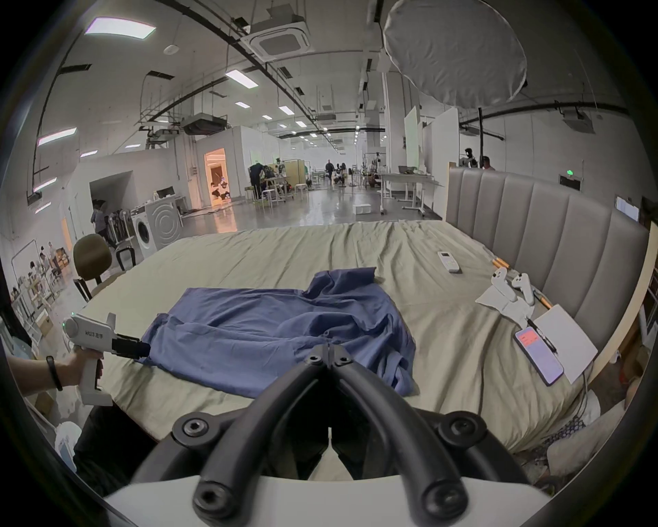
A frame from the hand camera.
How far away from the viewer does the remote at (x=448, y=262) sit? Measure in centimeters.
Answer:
60.2 centimeters
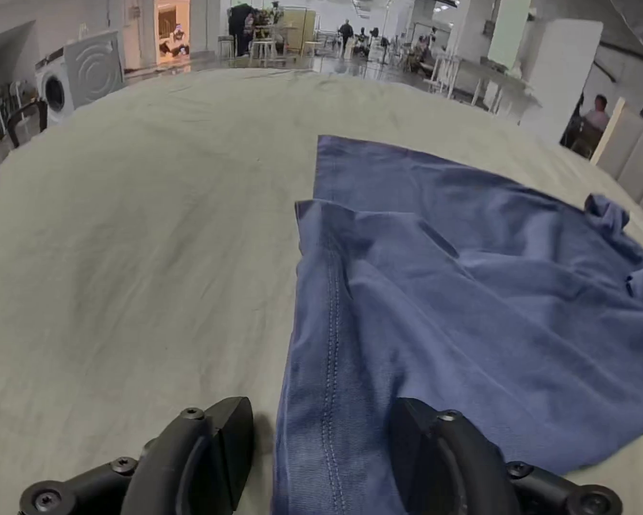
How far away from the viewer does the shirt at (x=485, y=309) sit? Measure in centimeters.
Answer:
15.9 centimeters
